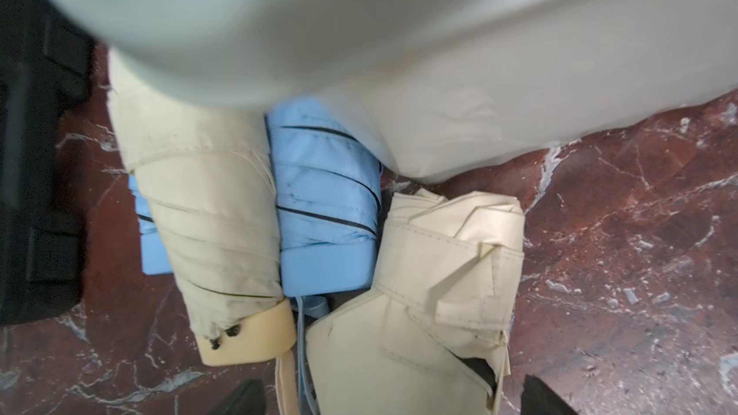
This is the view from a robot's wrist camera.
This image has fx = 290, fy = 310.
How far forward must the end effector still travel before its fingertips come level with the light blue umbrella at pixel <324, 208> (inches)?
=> 2.9 inches.
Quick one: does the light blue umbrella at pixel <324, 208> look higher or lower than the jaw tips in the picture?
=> Higher.
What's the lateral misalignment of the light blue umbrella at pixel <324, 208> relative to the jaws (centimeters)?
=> 3.2 centimeters left.
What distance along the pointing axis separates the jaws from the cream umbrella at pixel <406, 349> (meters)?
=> 0.021 meters.
